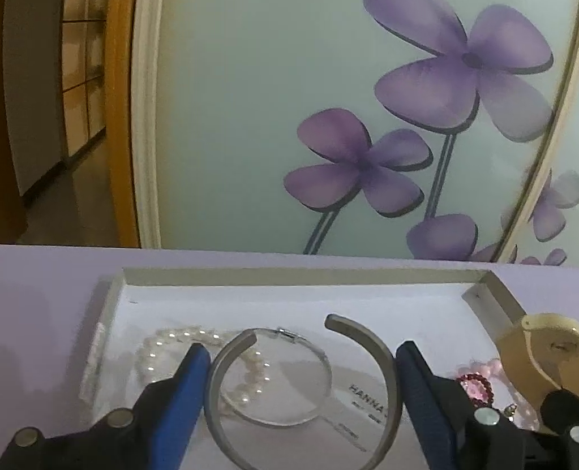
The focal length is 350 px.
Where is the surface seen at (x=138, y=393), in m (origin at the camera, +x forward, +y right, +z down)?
(0.180, -0.093, 0.093)

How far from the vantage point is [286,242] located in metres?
0.745

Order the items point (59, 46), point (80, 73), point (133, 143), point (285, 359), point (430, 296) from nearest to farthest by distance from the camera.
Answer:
point (285, 359) → point (430, 296) → point (133, 143) → point (59, 46) → point (80, 73)

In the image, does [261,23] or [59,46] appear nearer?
[261,23]

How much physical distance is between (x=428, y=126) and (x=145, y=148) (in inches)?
21.02

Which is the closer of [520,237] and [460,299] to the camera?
[460,299]

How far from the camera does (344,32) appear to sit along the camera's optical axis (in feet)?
1.673

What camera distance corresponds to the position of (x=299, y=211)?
703 mm

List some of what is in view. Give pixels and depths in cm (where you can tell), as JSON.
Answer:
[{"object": "white shallow box", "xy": [136, 279], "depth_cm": 23.9}, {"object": "pearl bracelet", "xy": [170, 341]}, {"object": "clear bangle", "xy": [283, 421]}]

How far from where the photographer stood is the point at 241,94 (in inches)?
21.98

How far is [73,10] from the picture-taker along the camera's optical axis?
1811 millimetres

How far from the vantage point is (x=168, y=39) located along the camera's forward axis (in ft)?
1.596

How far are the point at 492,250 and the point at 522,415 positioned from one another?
75.5cm

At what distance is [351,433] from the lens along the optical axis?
17.7 centimetres

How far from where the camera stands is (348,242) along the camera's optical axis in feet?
2.502

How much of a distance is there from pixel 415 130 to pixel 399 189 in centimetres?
13.0

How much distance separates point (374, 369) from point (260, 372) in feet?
0.258

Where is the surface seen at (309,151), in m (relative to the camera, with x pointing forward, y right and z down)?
(0.632, 0.037, -0.156)
